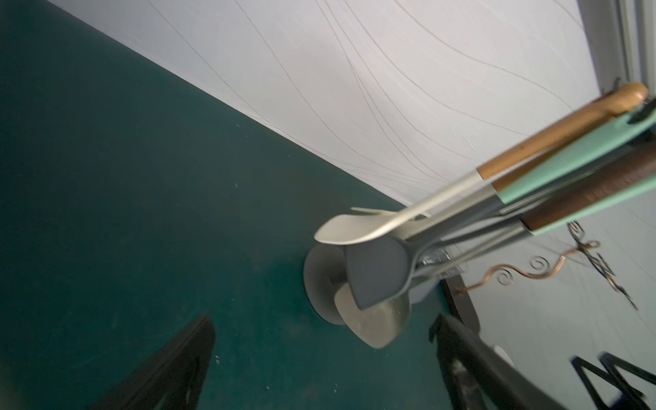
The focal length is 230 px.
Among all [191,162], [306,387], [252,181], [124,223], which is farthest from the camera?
[252,181]

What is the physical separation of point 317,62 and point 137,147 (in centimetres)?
33.0

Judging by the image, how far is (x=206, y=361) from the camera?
0.300ft

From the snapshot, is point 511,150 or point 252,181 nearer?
point 511,150

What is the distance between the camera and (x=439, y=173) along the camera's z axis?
0.725 m

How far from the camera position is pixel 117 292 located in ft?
0.773

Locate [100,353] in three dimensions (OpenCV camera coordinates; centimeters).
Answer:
(-20.3, 13.3, 20.9)

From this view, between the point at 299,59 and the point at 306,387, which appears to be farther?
the point at 299,59

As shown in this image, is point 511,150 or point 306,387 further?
point 306,387

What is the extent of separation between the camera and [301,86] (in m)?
0.476

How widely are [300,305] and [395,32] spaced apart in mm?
470

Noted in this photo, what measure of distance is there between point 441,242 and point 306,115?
38.6 centimetres

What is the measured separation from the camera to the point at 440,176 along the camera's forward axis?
2.402 feet

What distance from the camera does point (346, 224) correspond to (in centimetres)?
35.3

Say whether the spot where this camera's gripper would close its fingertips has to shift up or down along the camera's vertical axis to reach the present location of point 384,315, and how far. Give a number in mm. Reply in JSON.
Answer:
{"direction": "down", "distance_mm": 92}

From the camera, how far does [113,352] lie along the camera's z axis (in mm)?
214

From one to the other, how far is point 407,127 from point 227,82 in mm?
423

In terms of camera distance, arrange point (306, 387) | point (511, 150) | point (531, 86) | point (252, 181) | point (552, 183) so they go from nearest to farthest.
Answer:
1. point (552, 183)
2. point (511, 150)
3. point (306, 387)
4. point (252, 181)
5. point (531, 86)

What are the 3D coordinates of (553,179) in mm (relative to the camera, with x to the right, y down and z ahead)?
(202, -15, 202)

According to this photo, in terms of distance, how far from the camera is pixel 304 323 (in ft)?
1.143

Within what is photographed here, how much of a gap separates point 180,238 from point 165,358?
0.267 m

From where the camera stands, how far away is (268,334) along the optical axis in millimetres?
308

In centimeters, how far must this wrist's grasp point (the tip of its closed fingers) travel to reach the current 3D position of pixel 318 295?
30.7

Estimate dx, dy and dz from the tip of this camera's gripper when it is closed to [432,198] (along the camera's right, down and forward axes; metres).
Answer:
(0.130, -0.050, 0.181)

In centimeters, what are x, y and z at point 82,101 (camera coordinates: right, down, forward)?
(-32.2, -11.9, 30.5)

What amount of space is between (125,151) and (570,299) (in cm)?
99.2

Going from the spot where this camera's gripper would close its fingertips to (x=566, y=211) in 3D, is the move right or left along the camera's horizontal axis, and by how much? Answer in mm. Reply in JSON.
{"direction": "right", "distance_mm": 199}
